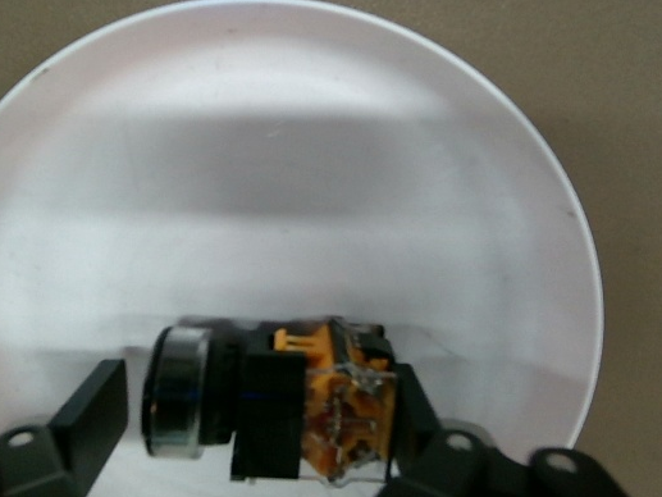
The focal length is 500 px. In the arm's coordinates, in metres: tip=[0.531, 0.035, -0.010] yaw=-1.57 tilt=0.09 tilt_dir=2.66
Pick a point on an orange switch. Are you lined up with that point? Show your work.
Orange switch: at (272, 409)
Spot straight below the gripper: (261, 379)
Error right in the image ≈ 0.007 m
Error up in the image ≈ 0.011 m (measured in the arm's xy plane; from this camera angle, the point appears below the landing spot)
Image right, in the arm's axes = (cos(yaw), sin(yaw)) = (cos(-1.57), sin(-1.57)) = (0.001, -1.000)
Image up, in the arm's axes = (-sin(yaw), cos(yaw)) = (1.000, 0.001)
Move = error right · image right + error up · image up = 0.007 · (0.001, -1.000) + 0.011 · (1.000, 0.001) = (0.011, -0.007) m
New position = tip + move = (0.531, 0.035) + (0.011, -0.007) = (0.542, 0.028) m
Length of the move = √(0.011² + (-0.007)²) = 0.013 m
Lined up (within 0.02 m)? 0.013 < 0.02, so yes
